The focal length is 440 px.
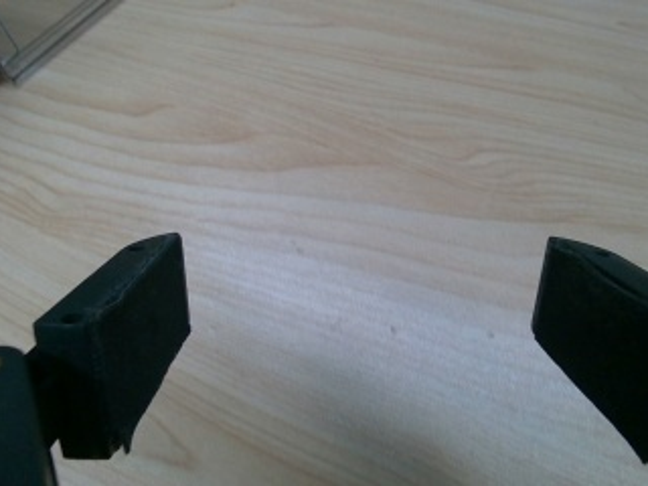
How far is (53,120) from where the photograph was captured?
8.43 inches

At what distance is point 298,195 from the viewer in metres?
0.186

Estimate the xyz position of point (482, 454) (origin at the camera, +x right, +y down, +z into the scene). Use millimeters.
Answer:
(48, 63, 131)

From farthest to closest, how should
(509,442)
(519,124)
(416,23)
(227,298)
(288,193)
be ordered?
(416,23) → (519,124) → (288,193) → (227,298) → (509,442)

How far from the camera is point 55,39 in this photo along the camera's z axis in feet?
0.789

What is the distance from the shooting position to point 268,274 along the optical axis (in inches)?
6.52

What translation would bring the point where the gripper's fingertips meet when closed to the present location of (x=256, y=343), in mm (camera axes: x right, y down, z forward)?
(-32, 28, 39)

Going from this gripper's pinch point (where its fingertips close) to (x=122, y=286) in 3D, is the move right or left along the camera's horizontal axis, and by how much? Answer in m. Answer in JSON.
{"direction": "left", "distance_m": 0.042}

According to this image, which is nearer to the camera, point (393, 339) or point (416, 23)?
point (393, 339)

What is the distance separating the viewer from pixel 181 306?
9.1cm

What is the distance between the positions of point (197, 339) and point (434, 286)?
0.087m

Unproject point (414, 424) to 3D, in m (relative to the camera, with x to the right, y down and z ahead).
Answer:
(0.028, 0.056, 0.136)

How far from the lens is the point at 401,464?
0.427 feet

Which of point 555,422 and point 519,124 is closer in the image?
point 555,422

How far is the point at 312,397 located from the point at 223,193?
9.3 cm

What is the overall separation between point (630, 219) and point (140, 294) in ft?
0.617

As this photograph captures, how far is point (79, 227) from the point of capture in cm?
17.8

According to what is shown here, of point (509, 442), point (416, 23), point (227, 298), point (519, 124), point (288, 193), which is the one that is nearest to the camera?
point (509, 442)

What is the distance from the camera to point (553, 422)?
13.6 cm

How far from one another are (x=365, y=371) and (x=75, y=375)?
0.323ft

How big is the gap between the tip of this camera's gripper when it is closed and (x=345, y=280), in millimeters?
52

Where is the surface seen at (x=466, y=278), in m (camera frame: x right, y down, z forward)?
(0.053, 0.013, 0.164)

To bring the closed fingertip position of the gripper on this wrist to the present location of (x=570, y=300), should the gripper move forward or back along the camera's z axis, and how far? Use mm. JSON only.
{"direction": "back", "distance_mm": 27}

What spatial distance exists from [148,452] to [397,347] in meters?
0.085

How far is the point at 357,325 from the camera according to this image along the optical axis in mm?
154

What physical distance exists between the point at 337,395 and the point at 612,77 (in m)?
0.218

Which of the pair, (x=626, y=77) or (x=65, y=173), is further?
(x=626, y=77)
